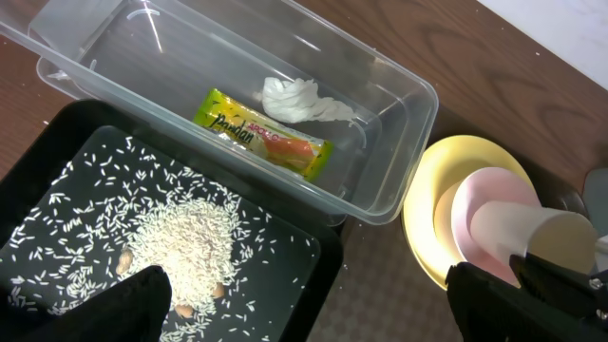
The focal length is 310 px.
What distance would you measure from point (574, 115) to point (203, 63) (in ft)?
1.676

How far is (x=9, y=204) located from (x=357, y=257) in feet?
1.029

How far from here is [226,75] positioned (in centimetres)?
32.7

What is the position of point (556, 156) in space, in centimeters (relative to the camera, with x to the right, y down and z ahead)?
(34.3, -2.1, 41.9)

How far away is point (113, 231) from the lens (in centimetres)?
27.4

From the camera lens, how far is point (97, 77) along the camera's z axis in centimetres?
19.9

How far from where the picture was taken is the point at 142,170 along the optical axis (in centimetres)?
29.0

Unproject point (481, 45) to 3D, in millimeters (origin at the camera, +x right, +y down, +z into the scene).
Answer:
(243, -176, 425)

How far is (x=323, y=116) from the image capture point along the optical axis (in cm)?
32.2

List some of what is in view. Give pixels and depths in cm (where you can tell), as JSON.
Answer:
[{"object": "rice", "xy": [185, 247], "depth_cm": 28.5}, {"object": "snack wrapper", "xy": [264, 135], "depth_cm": 30.8}, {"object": "clear tub", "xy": [391, 157]}, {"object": "crumpled tissue", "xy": [296, 99], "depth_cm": 30.2}, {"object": "black tray", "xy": [64, 159], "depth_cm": 27.4}]

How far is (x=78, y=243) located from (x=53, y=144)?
88mm

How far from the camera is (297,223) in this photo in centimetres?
31.3

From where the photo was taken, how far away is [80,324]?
60 mm

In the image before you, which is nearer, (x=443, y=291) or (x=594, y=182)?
(x=443, y=291)

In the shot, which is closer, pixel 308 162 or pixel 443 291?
pixel 308 162

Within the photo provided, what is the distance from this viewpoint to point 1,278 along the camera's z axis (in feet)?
0.820

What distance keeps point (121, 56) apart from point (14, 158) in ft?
0.428

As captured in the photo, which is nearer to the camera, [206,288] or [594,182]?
[206,288]
